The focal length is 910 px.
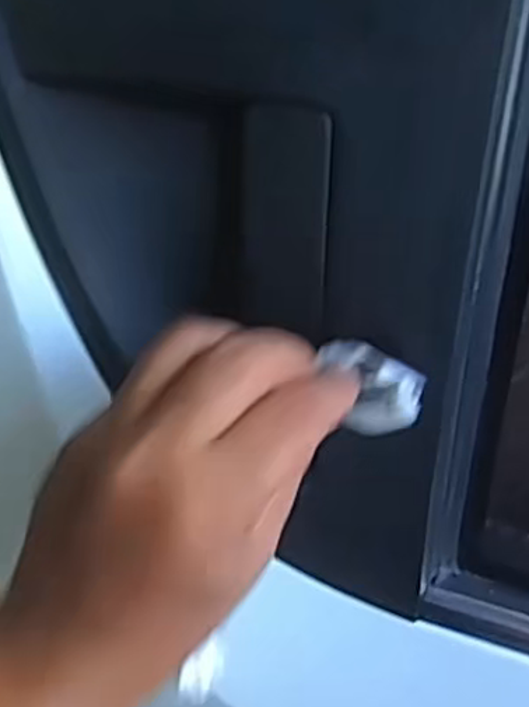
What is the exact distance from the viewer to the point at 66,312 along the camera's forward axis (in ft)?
1.26

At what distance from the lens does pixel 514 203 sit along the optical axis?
12.18 inches

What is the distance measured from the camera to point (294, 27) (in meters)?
0.31

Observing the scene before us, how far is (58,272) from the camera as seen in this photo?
0.38 metres

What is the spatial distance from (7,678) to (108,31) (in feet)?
0.73

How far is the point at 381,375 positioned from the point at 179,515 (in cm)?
9.5

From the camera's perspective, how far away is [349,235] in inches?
13.03

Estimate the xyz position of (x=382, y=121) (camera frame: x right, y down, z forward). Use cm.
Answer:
(4.0, -7.8, 30.8)

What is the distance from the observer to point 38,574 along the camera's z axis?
0.993 ft

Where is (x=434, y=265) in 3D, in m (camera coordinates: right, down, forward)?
(0.061, -0.032, 0.323)

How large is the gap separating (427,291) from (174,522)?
0.413 feet

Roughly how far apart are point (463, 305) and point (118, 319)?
0.14 metres

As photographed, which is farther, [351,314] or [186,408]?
[351,314]

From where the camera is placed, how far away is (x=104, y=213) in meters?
0.37

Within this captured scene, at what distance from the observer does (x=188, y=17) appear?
12.85 inches

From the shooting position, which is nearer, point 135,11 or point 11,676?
point 11,676

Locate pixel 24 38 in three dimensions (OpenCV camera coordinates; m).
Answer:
(-0.085, -0.112, 0.343)

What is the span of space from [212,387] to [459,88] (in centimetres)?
12.4

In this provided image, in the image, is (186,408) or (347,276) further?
(347,276)

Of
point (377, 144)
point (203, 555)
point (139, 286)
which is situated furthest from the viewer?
point (139, 286)

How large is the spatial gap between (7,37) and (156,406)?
152mm

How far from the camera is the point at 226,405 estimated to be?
11.18 inches

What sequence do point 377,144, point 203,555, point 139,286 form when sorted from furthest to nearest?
point 139,286 → point 377,144 → point 203,555
